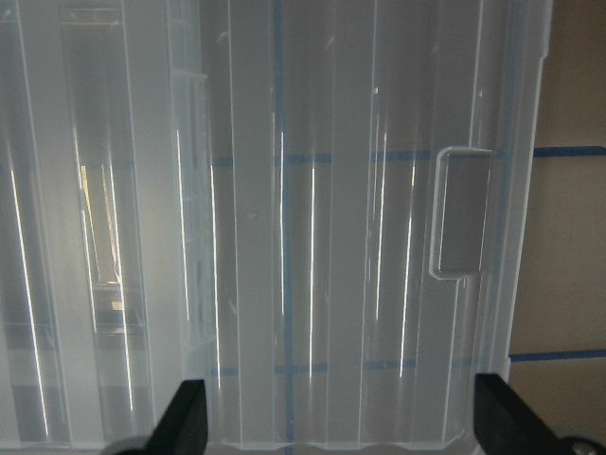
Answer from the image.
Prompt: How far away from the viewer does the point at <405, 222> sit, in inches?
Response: 18.6 inches

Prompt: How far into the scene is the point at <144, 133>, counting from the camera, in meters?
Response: 0.423 meters

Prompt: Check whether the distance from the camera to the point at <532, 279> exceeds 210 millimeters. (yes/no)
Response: yes

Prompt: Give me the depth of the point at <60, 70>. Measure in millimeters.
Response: 409 millimeters

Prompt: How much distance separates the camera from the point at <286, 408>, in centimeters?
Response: 51.4 centimeters

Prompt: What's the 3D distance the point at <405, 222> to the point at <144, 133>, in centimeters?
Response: 28.0 centimeters

